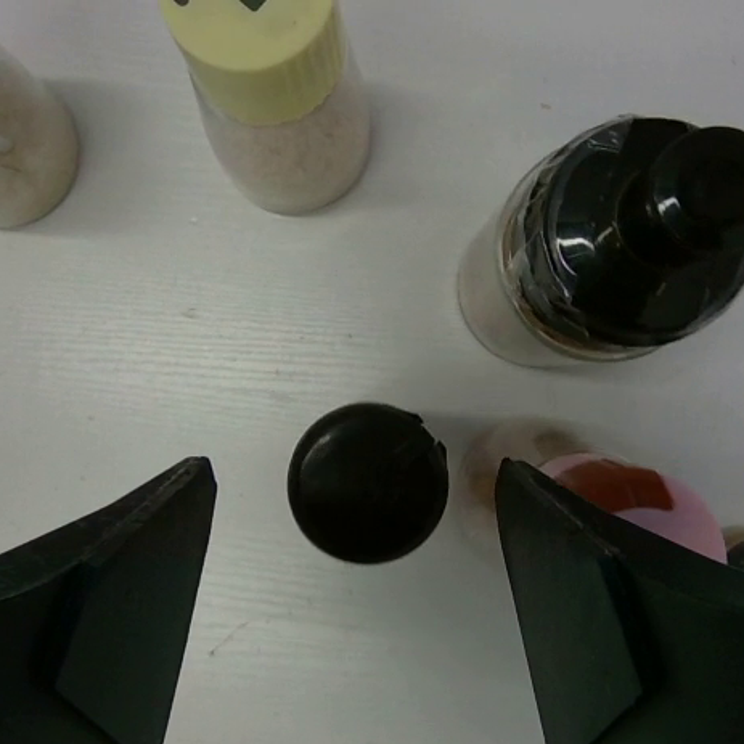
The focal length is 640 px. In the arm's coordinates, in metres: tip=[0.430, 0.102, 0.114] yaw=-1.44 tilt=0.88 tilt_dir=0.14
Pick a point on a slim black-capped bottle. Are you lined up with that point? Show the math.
Slim black-capped bottle: pixel (368, 482)
Going straight down, the gripper lands at: (352, 468)
Error right in the image ≈ 0.004 m
Error up in the image ≈ -0.003 m
Image right, in the arm's axes = (cos(yaw), sin(yaw)) = (cos(-1.44), sin(-1.44)) = (0.130, -0.991)
Image up, in the arm's axes = (-sin(yaw), cos(yaw)) = (0.991, 0.130)
Move = error right × image right + error up × image up = 0.004 × (0.130, -0.991) + (-0.003) × (0.991, 0.130) = (-0.002, -0.004) m
Goal = tip + move = (0.430, 0.102) + (-0.002, -0.004) = (0.428, 0.098) m
Length of the move = √((-0.002)² + (-0.004)²) = 0.004 m
Lined up (within 0.02 m)? 0.004 < 0.02, so yes
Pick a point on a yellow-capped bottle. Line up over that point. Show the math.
Yellow-capped bottle: pixel (264, 81)
Going straight down, the gripper lands at: (352, 468)
Error right in the image ≈ -0.022 m
Error up in the image ≈ 0.100 m
Image right, in the arm's axes = (cos(yaw), sin(yaw)) = (cos(-1.44), sin(-1.44)) = (0.130, -0.991)
Image up, in the arm's axes = (-sin(yaw), cos(yaw)) = (0.991, 0.130)
Move = error right × image right + error up × image up = -0.022 × (0.130, -0.991) + 0.100 × (0.991, 0.130) = (0.096, 0.035) m
Goal = tip + move = (0.430, 0.102) + (0.096, 0.035) = (0.526, 0.137) m
Length of the move = √(0.096² + 0.035²) = 0.102 m
Lined up to begin with (within 0.02 m)? 0.102 ≥ 0.02, so no
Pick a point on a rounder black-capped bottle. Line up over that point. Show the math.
Rounder black-capped bottle: pixel (630, 225)
Going straight down, the gripper lands at: (352, 468)
Error right in the image ≈ 0.063 m
Error up in the image ≈ 0.054 m
Image right, in the arm's axes = (cos(yaw), sin(yaw)) = (cos(-1.44), sin(-1.44)) = (0.130, -0.991)
Image up, in the arm's axes = (-sin(yaw), cos(yaw)) = (0.991, 0.130)
Move = error right × image right + error up × image up = 0.063 × (0.130, -0.991) + 0.054 × (0.991, 0.130) = (0.062, -0.055) m
Goal = tip + move = (0.430, 0.102) + (0.062, -0.055) = (0.492, 0.047) m
Length of the move = √(0.062² + (-0.055)²) = 0.083 m
Lined up to begin with (within 0.02 m)? 0.083 ≥ 0.02, so no
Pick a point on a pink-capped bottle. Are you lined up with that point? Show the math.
Pink-capped bottle: pixel (638, 500)
Going straight down, the gripper lands at: (352, 468)
Error right in the image ≈ 0.069 m
Error up in the image ≈ -0.008 m
Image right, in the arm's axes = (cos(yaw), sin(yaw)) = (cos(-1.44), sin(-1.44)) = (0.130, -0.991)
Image up, in the arm's axes = (-sin(yaw), cos(yaw)) = (0.991, 0.130)
Move = error right × image right + error up × image up = 0.069 × (0.130, -0.991) + (-0.008) × (0.991, 0.130) = (0.001, -0.069) m
Goal = tip + move = (0.430, 0.102) + (0.001, -0.069) = (0.431, 0.033) m
Length of the move = √(0.001² + (-0.069)²) = 0.069 m
Lined up (within 0.02 m)? 0.069 ≥ 0.02, so no
